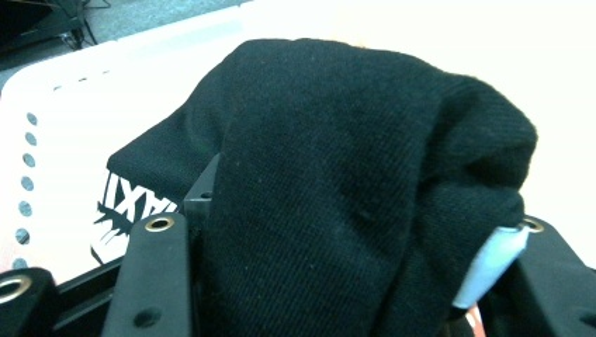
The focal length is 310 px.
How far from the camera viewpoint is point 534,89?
255mm

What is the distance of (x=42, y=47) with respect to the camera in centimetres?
126.2

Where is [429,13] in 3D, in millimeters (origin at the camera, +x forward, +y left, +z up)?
(307, -133, 158)

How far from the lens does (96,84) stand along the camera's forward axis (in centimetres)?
19.7

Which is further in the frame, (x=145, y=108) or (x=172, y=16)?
(x=172, y=16)

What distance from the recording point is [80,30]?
4.222 feet

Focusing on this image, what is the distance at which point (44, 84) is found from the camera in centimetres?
18.4

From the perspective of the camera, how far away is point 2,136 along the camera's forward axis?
0.16m

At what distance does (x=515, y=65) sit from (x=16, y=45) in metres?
1.63

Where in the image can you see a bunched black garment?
(352, 183)

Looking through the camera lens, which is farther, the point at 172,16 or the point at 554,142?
the point at 172,16

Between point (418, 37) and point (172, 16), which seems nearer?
point (418, 37)

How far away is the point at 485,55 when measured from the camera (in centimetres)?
27.6

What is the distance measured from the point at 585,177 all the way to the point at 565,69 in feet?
0.35

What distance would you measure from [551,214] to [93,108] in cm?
32.2

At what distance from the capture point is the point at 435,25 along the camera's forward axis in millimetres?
298

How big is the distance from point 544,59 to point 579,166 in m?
0.11

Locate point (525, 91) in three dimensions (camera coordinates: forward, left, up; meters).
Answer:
(0.254, -0.191, 0.065)
